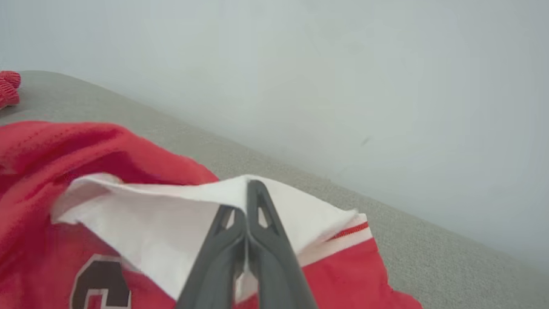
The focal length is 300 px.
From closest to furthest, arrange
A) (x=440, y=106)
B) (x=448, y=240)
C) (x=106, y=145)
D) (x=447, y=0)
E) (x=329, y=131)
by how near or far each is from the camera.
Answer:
1. (x=106, y=145)
2. (x=448, y=240)
3. (x=447, y=0)
4. (x=440, y=106)
5. (x=329, y=131)

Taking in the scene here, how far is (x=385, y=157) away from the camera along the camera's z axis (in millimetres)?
440

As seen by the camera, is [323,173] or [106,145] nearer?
[106,145]

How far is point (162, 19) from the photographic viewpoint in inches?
20.02

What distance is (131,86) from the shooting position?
60.0 centimetres

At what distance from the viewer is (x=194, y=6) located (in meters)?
0.476

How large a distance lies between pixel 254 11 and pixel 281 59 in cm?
7.5

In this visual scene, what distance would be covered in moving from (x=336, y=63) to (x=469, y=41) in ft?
0.501

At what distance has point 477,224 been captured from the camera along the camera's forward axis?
0.420m

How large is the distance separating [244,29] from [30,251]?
1.349 feet

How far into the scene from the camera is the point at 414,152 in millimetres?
421

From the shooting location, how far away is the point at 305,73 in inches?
17.44

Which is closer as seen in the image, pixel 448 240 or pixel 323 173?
pixel 448 240

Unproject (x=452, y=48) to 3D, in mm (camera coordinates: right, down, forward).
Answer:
(205, -122, 360)

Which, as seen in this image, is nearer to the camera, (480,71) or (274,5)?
(480,71)

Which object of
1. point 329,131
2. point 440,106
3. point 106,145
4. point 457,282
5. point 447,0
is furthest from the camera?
point 329,131

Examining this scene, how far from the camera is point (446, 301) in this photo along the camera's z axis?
19.7 cm

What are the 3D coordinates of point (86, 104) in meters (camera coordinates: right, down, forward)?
(-0.242, -0.065, 0.373)

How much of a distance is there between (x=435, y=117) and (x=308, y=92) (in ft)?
0.566

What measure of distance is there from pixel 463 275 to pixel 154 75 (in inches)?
21.96

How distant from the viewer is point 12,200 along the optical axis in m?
0.115

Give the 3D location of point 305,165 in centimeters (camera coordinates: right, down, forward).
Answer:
(5.2, 1.8, 49.8)

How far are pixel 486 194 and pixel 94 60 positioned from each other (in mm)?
738
